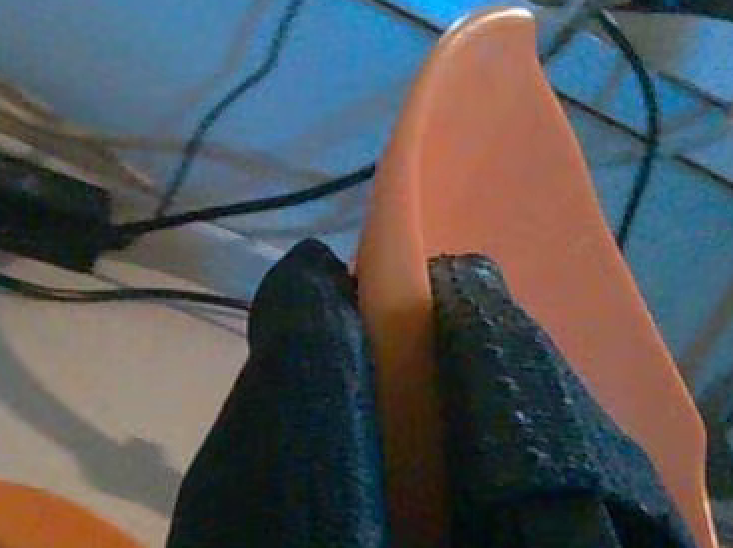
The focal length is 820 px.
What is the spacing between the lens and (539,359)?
71 mm

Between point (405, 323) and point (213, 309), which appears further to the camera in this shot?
point (213, 309)

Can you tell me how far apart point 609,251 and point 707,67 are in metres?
0.314

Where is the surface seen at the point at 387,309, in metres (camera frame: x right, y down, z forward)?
(0.002, 0.003, 0.079)

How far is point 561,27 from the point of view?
44.3 cm

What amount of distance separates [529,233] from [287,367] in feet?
0.388

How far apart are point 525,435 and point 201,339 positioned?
378 millimetres

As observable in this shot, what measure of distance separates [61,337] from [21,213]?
0.262 ft

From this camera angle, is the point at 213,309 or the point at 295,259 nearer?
the point at 295,259

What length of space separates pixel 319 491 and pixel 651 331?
0.572 feet

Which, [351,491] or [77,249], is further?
[77,249]

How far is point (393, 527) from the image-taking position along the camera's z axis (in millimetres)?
69

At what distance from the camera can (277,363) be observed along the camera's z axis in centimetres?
7.0

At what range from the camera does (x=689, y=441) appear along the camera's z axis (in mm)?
219

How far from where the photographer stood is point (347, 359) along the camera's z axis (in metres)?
0.070

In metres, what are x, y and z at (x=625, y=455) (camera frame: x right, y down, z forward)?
(0.020, 0.014, 0.066)

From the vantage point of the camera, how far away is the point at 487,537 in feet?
0.204

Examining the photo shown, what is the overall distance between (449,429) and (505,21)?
0.321ft

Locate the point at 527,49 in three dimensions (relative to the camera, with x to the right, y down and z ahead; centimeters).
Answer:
(3.2, -4.4, 15.9)

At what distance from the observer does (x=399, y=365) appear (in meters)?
0.077

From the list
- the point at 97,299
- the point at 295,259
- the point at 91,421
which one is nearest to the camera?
the point at 295,259

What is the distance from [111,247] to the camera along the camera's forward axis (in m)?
0.443

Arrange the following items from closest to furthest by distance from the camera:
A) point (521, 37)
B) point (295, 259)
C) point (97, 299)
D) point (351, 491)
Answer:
point (351, 491), point (295, 259), point (521, 37), point (97, 299)
